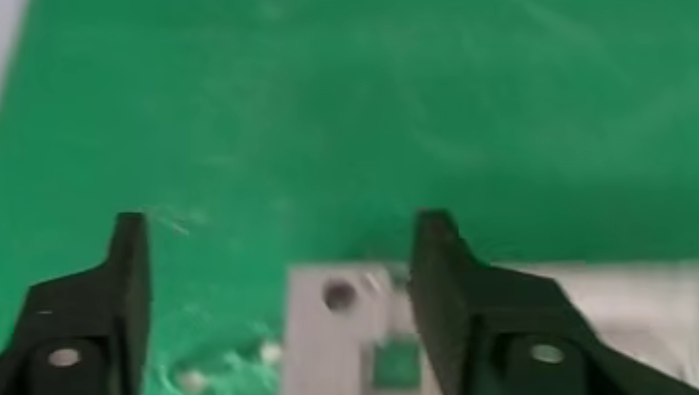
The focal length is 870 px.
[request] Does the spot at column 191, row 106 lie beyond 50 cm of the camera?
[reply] No
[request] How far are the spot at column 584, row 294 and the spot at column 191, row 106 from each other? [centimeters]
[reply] Roughly 12.3 cm
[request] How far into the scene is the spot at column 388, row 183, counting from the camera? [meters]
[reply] Roughly 0.244 m
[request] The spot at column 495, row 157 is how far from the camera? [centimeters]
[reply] Roughly 24.4 cm
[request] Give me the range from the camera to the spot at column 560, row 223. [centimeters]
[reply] Roughly 23.4 cm
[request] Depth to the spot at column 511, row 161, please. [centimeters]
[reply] Roughly 24.3 cm
